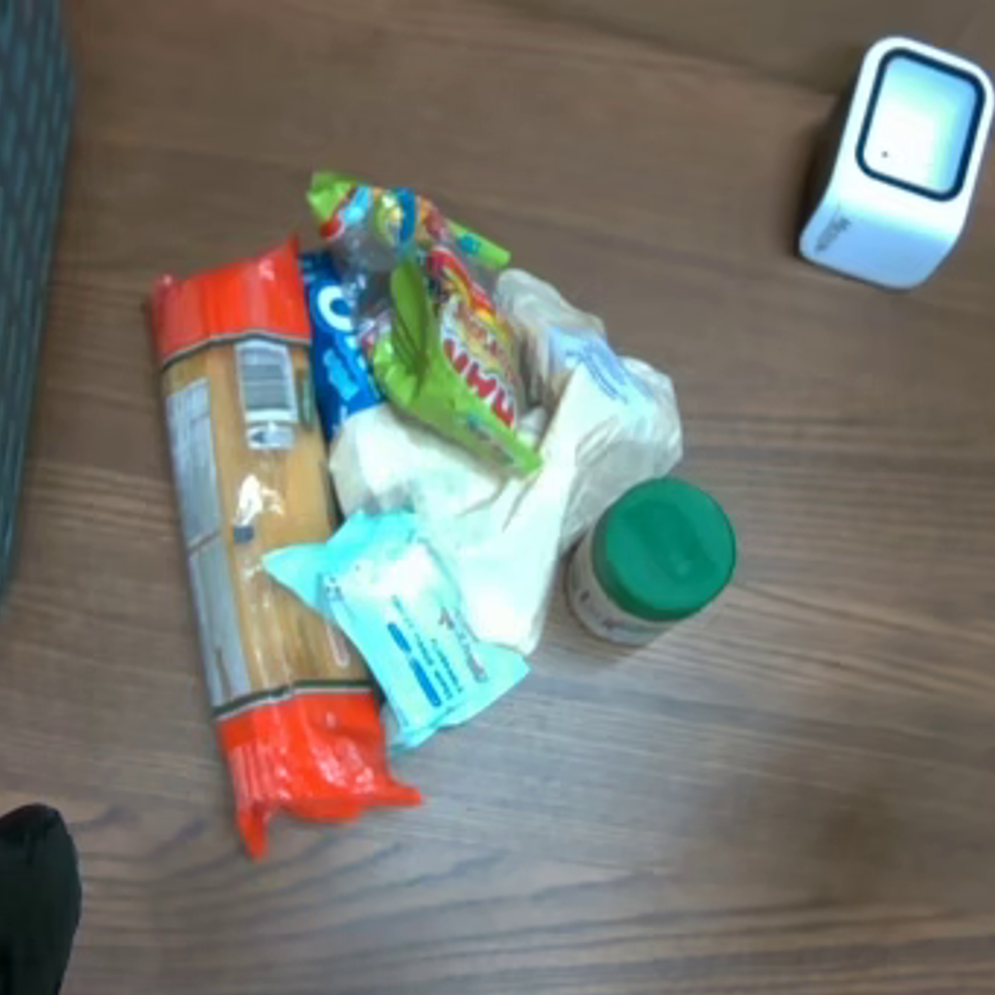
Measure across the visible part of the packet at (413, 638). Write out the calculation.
True size ≈ 10.8 cm
Endpoints: (337, 534), (470, 715)
Size in the image = sqrt((470 - 337)^2 + (715 - 534)^2) = 225 px
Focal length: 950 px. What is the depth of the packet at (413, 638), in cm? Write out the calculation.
Distance = focal length * true size / size in the image = 950 * 10.8 / 225 = 45.6 cm
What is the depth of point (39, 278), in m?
0.45
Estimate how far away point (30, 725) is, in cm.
44.3
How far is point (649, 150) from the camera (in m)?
0.62
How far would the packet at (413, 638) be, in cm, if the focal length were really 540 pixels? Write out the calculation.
Distance = focal length * true size / size in the image = 540 * 10.8 / 225 = 25.9 cm
